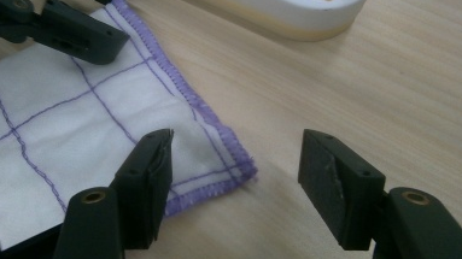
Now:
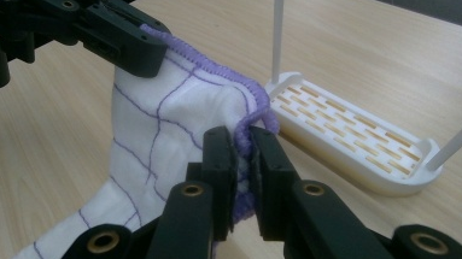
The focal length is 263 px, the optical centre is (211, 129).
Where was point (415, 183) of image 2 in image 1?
[341, 5]
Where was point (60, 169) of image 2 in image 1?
out of view
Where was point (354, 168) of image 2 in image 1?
[258, 5]
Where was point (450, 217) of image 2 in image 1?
[385, 51]
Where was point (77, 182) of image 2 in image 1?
out of view
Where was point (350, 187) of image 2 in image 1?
[257, 39]
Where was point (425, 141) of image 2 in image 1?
out of view
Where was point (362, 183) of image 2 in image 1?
[273, 30]
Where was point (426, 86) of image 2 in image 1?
out of view
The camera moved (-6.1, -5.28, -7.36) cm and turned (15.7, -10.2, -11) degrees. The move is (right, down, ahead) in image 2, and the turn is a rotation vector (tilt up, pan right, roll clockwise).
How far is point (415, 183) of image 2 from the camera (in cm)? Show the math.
In image 1: (341, 5)
Lens distortion: small
With the camera's turn undone = (341, 5) rotated by (-15.7, 10.2, 11) degrees = (408, 107)
Disparity in y = 107 - 183 = -76 px
Pixels from centre = 107 - 129 = -22 px
Depth = (focal length × move down - pixels from centre × move ahead) / disparity = (263 × (-5.28) - (-22) × (-7.36)) / (-76) = (-1388.64 - 161.92) / (-76) = -1550.56 / (-76) = 20.4 cm
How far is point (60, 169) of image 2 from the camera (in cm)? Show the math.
In image 1: out of view, so can't triangulate
Estimated depth ≈ 27.9 cm
